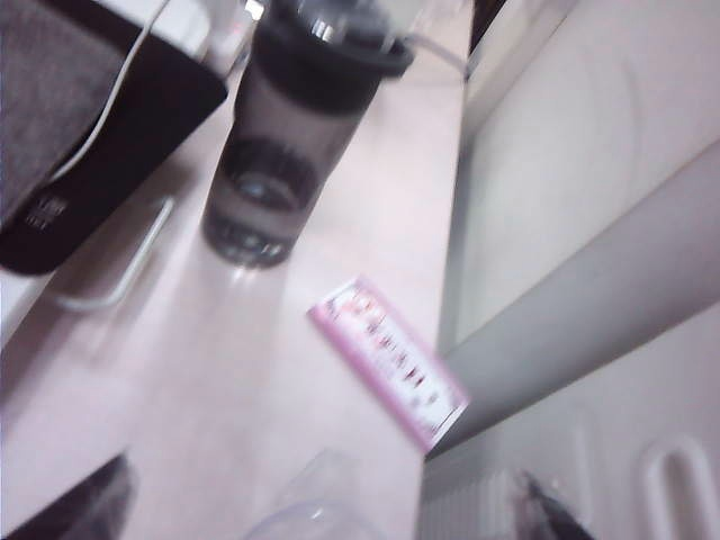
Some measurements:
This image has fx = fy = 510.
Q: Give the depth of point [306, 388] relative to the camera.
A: I'd say 13.6 in.
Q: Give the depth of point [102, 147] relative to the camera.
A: I'd say 12.0 in.
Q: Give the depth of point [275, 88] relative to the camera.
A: I'd say 10.3 in.
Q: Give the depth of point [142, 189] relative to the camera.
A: I'd say 14.7 in.
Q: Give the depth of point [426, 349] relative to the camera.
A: I'd say 15.7 in.
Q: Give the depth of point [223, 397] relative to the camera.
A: I'd say 12.6 in.
